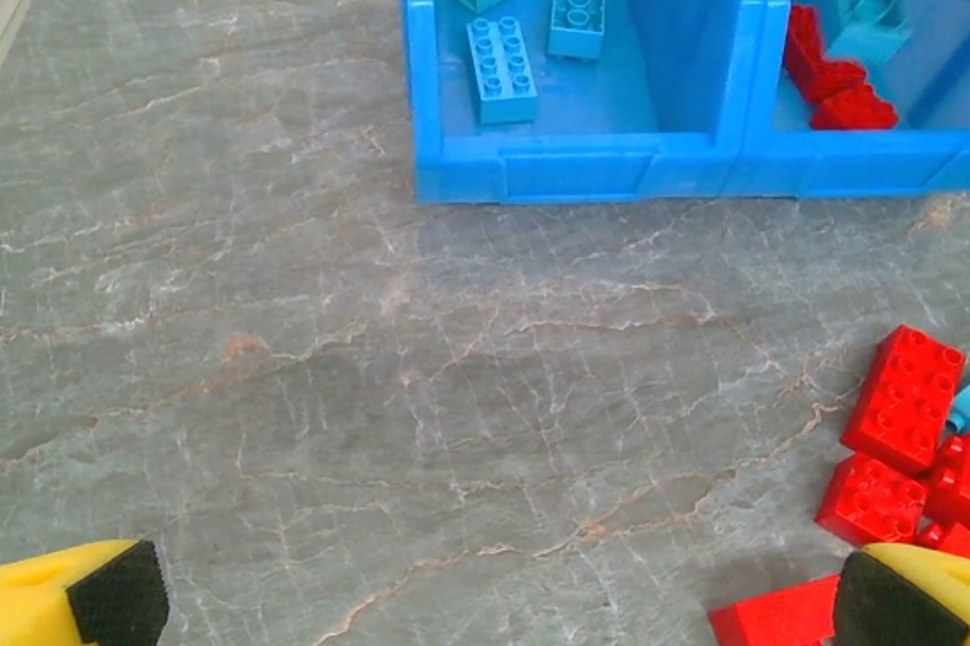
Hooking the red lego brick at (x=772, y=630) and towing it leftward across the picture would take it which way, toward the centre or away from the centre? -> toward the centre
Where, left or right, would the red lego brick at (x=772, y=630) be in a top-bottom flipped copy of the picture? -> right
Someone sees this photo reflected in a mirror. Which half, right or left, should they look at to find the small red studded plastic brick at (x=898, y=421)? -> left
